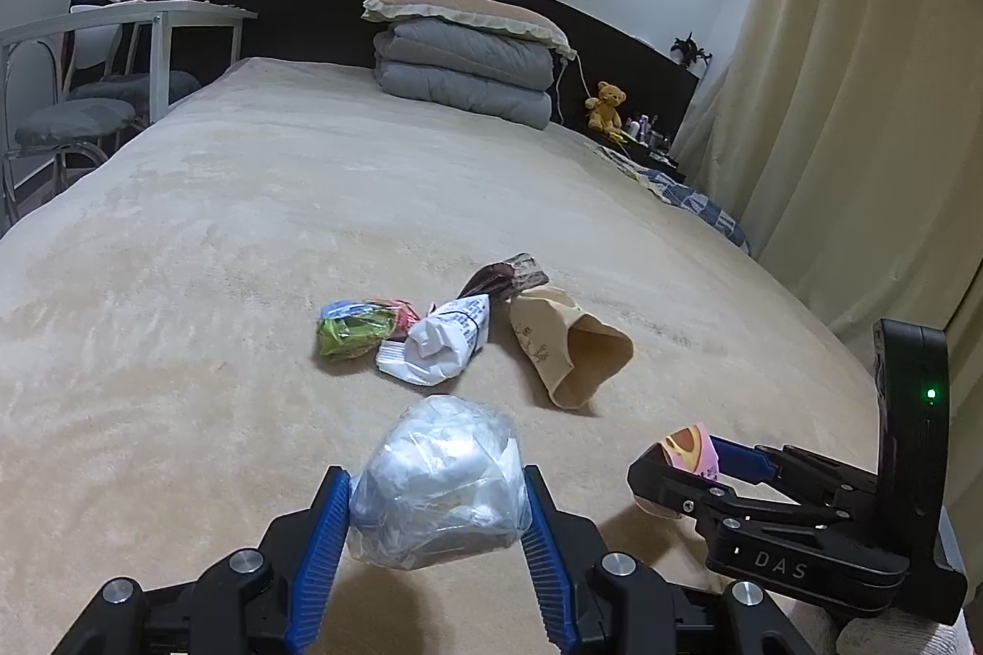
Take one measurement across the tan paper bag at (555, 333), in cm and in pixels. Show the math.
True size ≈ 8.4 cm
Endpoints: (517, 295), (602, 382)
Size in the image = sqrt((602 - 517)^2 + (382 - 295)^2) = 122 px
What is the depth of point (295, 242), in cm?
32.6
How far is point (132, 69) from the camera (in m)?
1.244
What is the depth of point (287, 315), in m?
0.275
